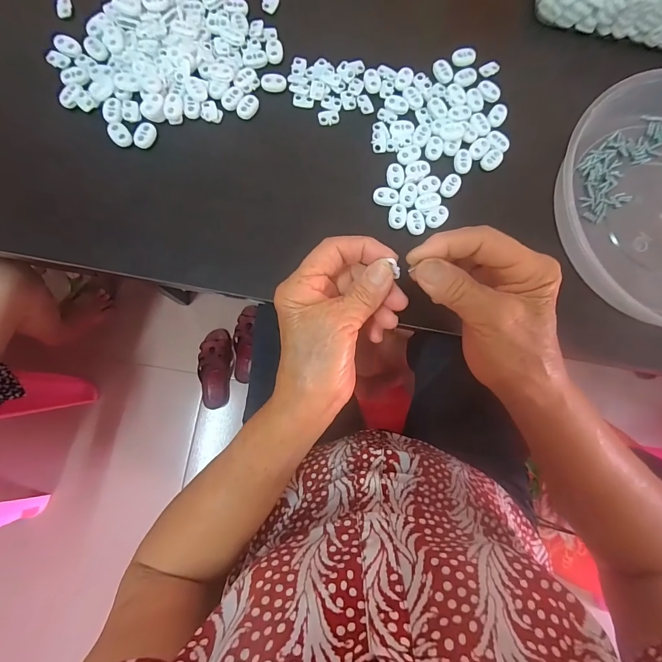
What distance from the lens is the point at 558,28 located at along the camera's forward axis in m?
0.35

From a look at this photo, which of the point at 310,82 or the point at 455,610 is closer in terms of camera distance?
the point at 455,610

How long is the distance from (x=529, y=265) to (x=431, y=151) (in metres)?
0.17

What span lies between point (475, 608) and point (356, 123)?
37.3 centimetres

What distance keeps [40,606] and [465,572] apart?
1938 millimetres

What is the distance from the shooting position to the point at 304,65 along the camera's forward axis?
31.9cm

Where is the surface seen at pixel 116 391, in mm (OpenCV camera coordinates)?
(-612, 174, 980)

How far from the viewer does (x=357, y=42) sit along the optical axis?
328 mm

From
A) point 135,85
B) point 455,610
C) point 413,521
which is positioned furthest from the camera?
point 135,85

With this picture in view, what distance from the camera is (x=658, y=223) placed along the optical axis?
32.1cm

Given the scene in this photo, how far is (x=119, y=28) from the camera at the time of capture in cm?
30.4

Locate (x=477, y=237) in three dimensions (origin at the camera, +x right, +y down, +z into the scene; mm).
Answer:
(87, -55, 204)

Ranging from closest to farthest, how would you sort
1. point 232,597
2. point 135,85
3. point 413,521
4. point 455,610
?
point 455,610
point 232,597
point 413,521
point 135,85

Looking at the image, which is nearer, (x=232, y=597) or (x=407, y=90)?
(x=232, y=597)

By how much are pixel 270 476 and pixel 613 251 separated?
1.165 ft

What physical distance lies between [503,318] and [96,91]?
1.231 feet

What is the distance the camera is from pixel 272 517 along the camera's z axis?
343mm

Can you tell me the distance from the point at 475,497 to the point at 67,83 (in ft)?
1.71

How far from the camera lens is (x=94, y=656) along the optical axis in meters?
0.21

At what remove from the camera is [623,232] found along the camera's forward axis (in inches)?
12.52

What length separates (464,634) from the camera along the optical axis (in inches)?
7.29

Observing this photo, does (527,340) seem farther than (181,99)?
No

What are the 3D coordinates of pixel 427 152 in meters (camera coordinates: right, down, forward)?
(0.088, -0.162, 0.313)
